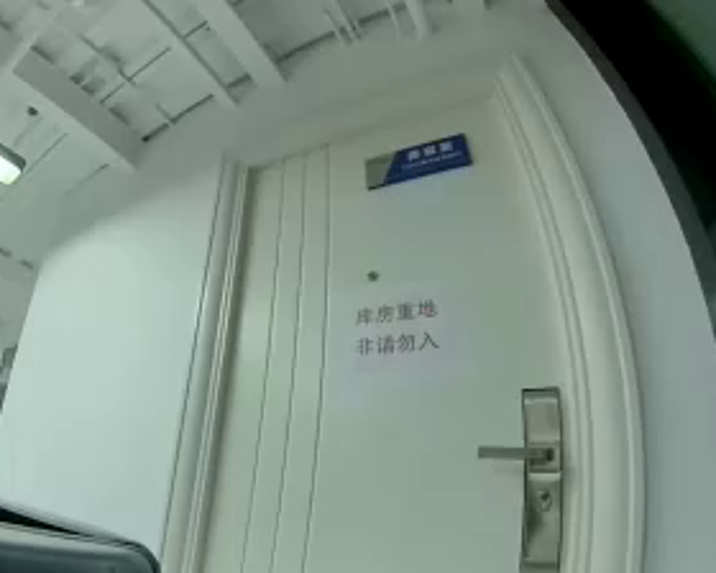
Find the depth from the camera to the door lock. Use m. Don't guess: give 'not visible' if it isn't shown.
0.672
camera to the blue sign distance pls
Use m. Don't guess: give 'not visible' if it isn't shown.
1.153
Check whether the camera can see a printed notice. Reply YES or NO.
YES
